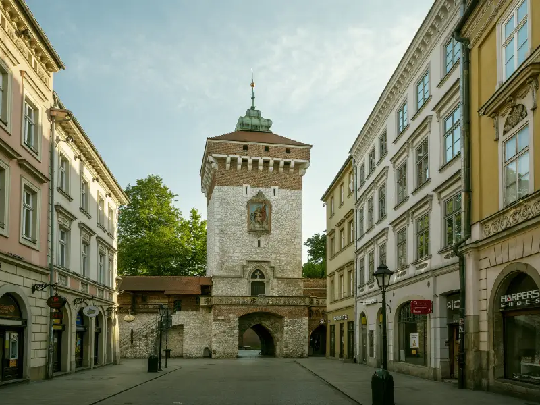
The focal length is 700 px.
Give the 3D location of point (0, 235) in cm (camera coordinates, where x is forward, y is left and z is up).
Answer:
(1916, 739, -92)

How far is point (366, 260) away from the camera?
116 ft

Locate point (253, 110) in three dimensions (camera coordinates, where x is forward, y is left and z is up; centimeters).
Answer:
(6499, 153, 853)

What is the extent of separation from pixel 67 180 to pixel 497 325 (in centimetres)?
1808

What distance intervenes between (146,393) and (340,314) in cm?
2528

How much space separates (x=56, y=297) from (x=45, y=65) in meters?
7.93

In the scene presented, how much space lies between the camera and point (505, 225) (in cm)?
1603

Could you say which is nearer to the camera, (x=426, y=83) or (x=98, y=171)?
(x=426, y=83)

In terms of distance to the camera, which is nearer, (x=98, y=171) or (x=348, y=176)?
(x=98, y=171)

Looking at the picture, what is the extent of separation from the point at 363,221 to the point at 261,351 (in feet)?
92.0

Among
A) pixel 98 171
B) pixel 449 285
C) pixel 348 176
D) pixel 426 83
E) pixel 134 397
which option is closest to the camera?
pixel 134 397

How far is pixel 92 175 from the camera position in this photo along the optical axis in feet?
112

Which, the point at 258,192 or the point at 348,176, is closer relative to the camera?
the point at 348,176

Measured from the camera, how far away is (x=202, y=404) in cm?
1553

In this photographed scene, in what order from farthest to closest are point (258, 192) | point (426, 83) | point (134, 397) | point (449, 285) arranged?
point (258, 192), point (426, 83), point (449, 285), point (134, 397)

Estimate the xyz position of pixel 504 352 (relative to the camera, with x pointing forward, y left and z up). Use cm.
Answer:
(1664, -555, -354)

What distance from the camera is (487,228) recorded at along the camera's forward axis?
685 inches

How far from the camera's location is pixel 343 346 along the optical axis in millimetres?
42223

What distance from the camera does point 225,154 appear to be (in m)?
54.7

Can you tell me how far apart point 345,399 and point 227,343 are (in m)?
34.9

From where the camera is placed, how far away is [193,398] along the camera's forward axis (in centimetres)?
1711

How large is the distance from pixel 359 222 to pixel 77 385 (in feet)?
64.5

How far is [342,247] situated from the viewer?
4304 cm
